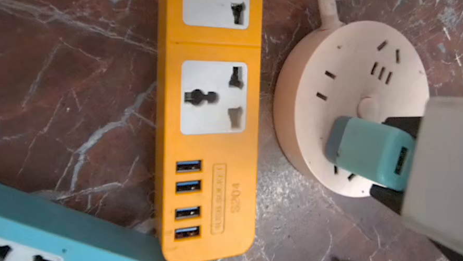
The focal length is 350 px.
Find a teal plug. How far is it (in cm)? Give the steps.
Pixel: (371, 149)
Edges: (362, 176), (380, 124)
Size in the image = √((380 - 362)² + (176 - 124)²) = 55 px
Physical size ≈ 2.5 cm
Distance from the camera = focal length · physical size / size in the image = 350 · 2.5 / 55 = 15.9 cm
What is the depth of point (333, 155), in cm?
19.6
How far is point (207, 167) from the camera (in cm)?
17.5
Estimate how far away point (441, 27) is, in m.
0.271
